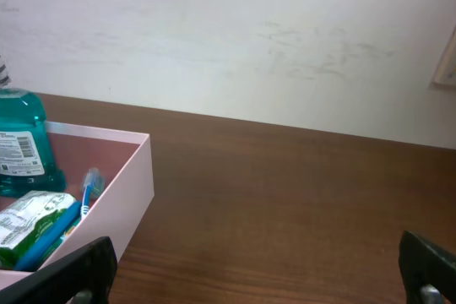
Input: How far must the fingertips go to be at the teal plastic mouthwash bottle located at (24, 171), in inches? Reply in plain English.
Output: The teal plastic mouthwash bottle located at (24, 171) lies roughly 13.2in from the fingertips.
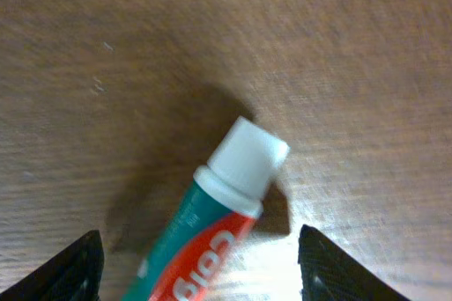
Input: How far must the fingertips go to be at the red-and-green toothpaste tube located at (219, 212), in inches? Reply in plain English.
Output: The red-and-green toothpaste tube located at (219, 212) lies roughly 0.9in from the fingertips.
